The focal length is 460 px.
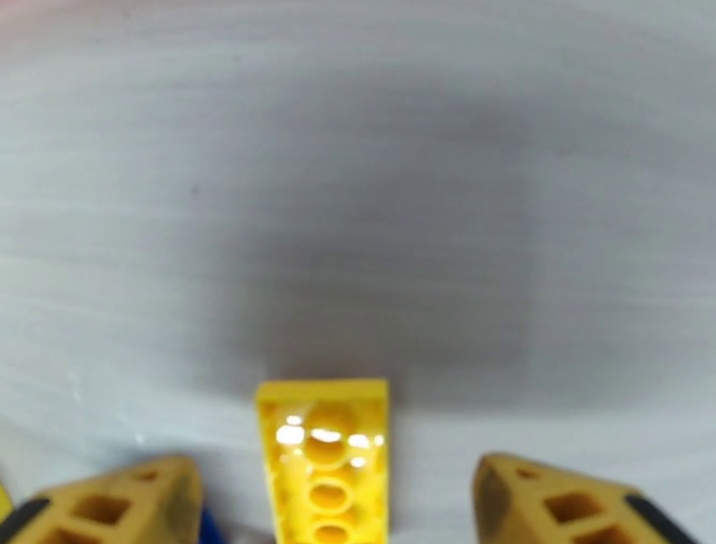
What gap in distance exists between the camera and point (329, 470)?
0.347 ft

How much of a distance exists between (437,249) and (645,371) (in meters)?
0.079

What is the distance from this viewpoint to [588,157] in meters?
0.104

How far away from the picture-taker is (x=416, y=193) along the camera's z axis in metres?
0.107

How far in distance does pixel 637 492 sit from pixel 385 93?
10.3cm

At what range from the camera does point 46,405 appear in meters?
0.122

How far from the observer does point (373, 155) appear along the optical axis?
10.5cm

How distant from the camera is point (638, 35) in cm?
9.6

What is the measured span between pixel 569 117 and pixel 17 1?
0.584ft

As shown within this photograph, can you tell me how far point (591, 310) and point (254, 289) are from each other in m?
0.090

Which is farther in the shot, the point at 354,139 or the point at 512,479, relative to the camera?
the point at 354,139

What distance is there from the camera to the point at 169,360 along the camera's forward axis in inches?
4.58

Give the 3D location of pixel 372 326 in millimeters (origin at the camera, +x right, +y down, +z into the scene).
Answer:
(3, 14, 113)

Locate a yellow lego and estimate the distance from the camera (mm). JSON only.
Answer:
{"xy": [328, 470], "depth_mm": 106}

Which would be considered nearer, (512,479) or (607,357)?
(512,479)

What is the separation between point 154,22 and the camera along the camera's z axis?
0.324ft

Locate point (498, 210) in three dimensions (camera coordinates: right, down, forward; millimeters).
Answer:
(35, -15, 107)

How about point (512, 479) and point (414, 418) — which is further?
point (414, 418)
